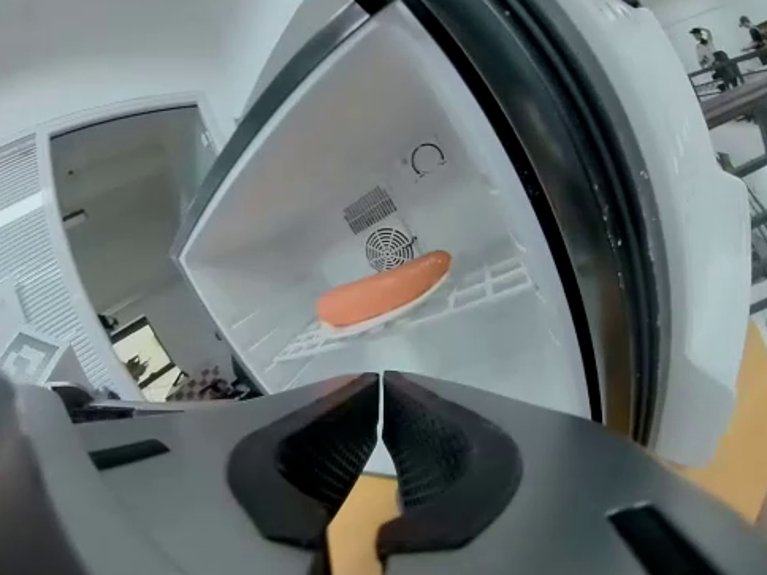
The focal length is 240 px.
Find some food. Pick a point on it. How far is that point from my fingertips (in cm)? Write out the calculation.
Where the fingertips would meet: pixel (370, 368), depth ≈ 10.7 cm
Food: pixel (366, 298), depth ≈ 24.5 cm
Ahead = object depth − fingertip depth = 24.5 − 10.7 = 13.8 cm
Right of the fingertips ≈ -1.2 cm
Down from the fingertips ≈ -0.8 cm
Total distance = √(ahead² + right² + down²) = √(13.8² + (-1.2)² + (-0.8)²) = 13.9 cm
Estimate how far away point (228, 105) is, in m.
1.21
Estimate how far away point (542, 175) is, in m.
0.09
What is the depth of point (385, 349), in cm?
46.4
